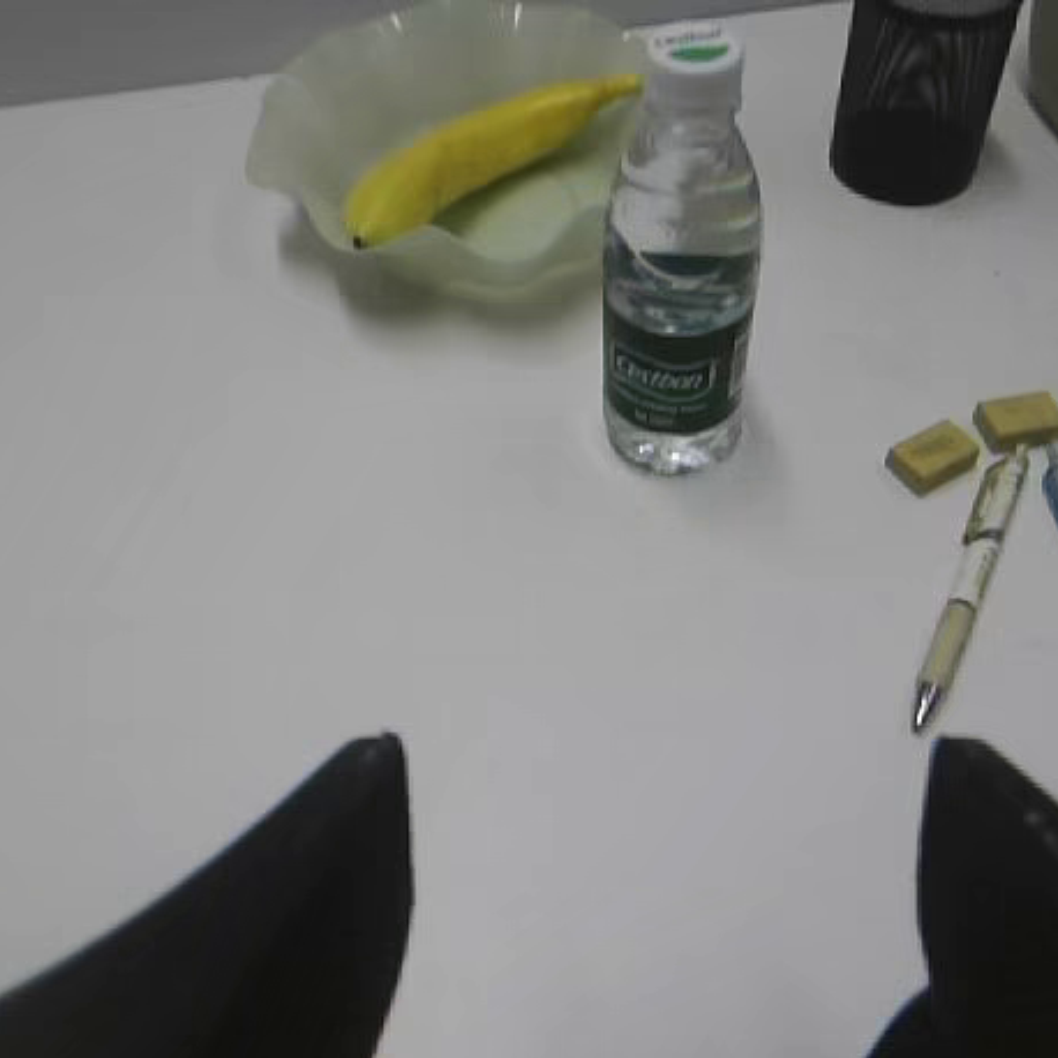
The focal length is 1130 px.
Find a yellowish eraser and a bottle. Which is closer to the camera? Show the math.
Yellowish eraser: pixel (941, 451), depth ≈ 46.6 cm
Bottle: pixel (684, 229), depth ≈ 38.7 cm
Depths: 38.7 < 46.6
Answer: bottle
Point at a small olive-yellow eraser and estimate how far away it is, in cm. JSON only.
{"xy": [1029, 416], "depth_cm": 47.8}
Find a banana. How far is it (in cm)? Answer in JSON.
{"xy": [479, 148], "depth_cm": 55.8}
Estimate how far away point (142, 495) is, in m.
0.459
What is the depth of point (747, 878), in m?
0.362
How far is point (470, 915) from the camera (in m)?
0.353
